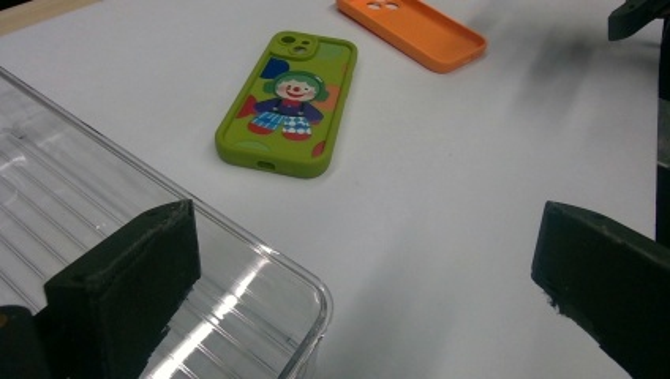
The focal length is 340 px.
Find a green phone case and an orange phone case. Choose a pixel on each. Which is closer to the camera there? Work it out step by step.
Green phone case: at (288, 103), depth ≈ 24.3 cm
Orange phone case: at (414, 32), depth ≈ 33.9 cm
Comparison: 24.3 < 33.9
Answer: green phone case
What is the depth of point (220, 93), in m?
0.261
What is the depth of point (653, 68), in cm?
33.4
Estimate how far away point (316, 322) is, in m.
0.161
